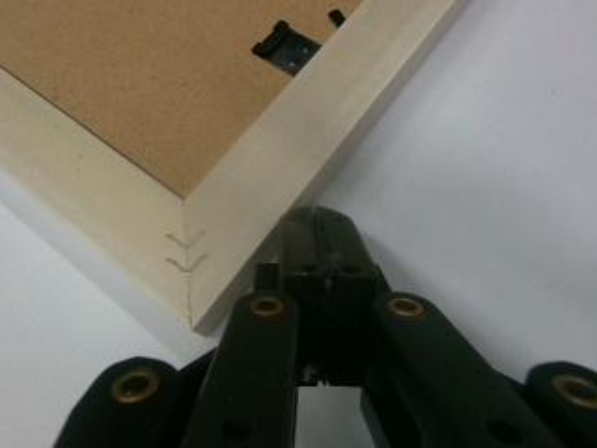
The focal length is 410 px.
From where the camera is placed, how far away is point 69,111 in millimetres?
119

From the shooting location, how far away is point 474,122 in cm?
13.2

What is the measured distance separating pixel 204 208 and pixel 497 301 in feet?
0.27

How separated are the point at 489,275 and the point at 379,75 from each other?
0.06 metres

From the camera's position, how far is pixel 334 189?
123mm

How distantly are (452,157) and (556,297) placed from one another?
4.8cm

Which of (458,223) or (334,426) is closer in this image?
(334,426)

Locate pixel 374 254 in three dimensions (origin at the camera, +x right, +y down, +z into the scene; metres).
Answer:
(0.021, 0.009, 0.116)

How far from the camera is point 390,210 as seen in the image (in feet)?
0.40

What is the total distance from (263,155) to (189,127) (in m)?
0.03

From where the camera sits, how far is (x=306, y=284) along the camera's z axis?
0.250ft

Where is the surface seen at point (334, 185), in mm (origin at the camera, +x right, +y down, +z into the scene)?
(11, -12, 124)

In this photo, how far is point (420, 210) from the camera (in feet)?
0.40

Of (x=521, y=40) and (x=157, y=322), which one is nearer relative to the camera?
(x=157, y=322)

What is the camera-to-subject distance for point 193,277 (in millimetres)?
93

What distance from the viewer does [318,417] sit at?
8.9cm

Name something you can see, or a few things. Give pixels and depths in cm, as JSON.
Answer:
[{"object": "black turn clip", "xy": [284, 47], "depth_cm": 12.7}]

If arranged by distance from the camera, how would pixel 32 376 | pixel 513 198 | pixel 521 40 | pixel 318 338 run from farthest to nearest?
pixel 521 40
pixel 513 198
pixel 32 376
pixel 318 338
